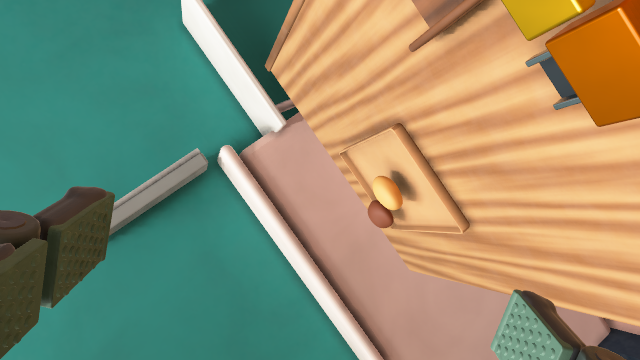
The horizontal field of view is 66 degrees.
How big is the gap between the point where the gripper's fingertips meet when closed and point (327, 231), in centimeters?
179.8

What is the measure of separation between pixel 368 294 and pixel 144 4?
153.9cm

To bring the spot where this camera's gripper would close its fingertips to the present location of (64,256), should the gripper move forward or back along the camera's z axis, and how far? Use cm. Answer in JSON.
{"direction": "back", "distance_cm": 3.6}

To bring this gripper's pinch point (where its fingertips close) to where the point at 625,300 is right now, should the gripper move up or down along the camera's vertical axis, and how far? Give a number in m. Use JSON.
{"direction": "down", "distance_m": 0.147}

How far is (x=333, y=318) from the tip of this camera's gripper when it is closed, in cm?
196.9

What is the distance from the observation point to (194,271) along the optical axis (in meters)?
2.064

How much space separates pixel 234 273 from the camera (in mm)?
2103

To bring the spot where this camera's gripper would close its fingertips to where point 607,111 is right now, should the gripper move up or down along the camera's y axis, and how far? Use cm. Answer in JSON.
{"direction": "up", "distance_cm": 9.6}

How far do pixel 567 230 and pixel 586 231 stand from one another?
37 millimetres

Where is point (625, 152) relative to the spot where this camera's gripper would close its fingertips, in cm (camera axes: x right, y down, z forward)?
(35.3, -6.4, 39.4)

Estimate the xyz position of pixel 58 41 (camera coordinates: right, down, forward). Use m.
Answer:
(-1.066, -0.565, 2.004)

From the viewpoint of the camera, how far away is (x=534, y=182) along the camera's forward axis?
2.423 feet

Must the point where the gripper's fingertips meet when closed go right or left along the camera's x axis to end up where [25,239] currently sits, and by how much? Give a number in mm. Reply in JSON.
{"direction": "left", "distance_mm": 70}

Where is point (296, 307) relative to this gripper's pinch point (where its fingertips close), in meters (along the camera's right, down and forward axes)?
(-0.100, 0.527, 1.987)

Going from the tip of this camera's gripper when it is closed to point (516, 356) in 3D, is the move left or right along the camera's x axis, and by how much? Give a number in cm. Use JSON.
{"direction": "right", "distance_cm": 6.6}

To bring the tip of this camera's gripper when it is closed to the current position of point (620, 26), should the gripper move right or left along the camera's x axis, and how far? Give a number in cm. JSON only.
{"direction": "right", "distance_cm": 24.6}

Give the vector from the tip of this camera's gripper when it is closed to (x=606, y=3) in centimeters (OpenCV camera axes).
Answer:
(27.9, -20.2, 30.5)

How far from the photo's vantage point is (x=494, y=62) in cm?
65.3

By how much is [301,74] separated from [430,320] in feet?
4.098

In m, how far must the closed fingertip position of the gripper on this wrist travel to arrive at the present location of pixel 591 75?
0.398
